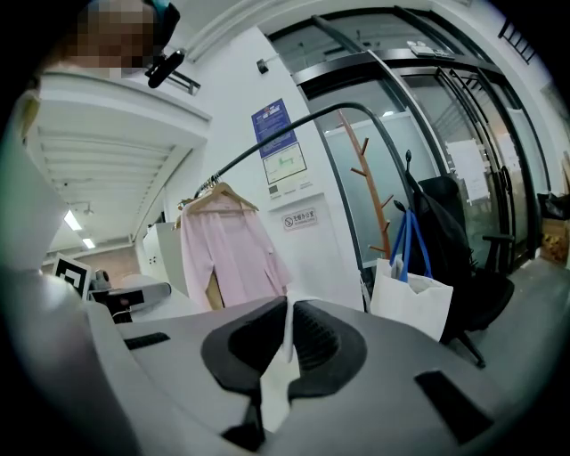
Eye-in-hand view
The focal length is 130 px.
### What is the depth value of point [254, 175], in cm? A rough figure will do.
Roughly 99 cm.

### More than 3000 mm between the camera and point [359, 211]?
no

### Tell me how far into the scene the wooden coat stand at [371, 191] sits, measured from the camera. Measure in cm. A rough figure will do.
The depth is 60 cm.

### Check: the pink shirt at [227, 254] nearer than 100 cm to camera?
yes

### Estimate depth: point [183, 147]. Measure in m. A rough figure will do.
It's roughly 1.28 m from the lens.

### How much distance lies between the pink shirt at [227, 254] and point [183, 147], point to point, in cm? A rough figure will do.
The distance is about 173 cm.

